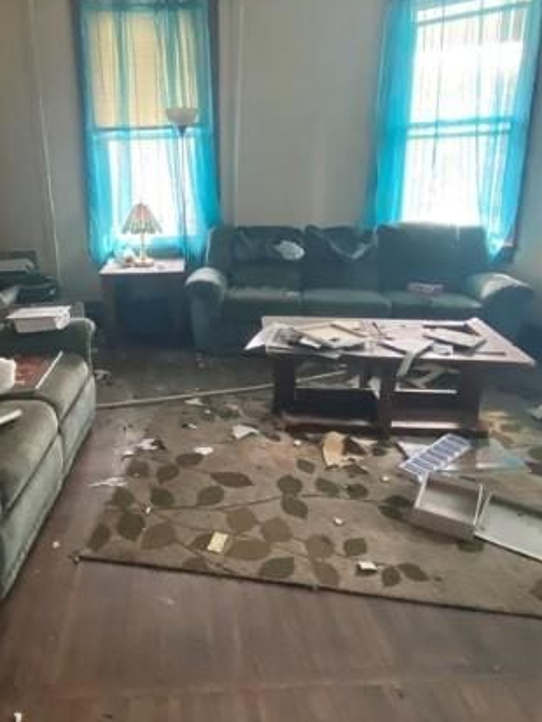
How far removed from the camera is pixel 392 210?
443 cm

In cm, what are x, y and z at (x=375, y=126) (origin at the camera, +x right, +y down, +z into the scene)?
(77, -185, 429)

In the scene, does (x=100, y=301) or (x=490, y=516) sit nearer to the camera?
(x=490, y=516)

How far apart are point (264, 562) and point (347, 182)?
10.9 feet

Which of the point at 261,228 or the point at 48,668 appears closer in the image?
the point at 48,668

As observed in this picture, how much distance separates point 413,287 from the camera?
4055 mm

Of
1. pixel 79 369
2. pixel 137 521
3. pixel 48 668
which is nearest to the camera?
pixel 48 668

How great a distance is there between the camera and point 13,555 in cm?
171

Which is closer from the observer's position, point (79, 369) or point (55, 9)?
point (79, 369)

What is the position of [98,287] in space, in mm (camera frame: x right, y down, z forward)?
(-1452, -621, 4298)

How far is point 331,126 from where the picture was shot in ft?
14.0

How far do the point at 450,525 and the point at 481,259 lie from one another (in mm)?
2425

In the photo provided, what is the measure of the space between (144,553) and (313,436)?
3.74 ft

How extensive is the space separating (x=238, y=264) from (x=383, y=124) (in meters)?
1.55

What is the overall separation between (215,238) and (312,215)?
91 cm

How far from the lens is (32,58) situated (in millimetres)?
3648

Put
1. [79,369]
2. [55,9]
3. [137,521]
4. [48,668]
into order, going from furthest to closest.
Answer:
[55,9] > [79,369] > [137,521] > [48,668]

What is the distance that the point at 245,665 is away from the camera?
5.31 feet

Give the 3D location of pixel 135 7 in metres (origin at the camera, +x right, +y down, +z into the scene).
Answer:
(-1.00, -2.60, 3.67)

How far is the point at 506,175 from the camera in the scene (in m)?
4.01

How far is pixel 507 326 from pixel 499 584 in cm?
211

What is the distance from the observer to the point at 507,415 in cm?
322

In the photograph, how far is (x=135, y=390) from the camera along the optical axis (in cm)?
325
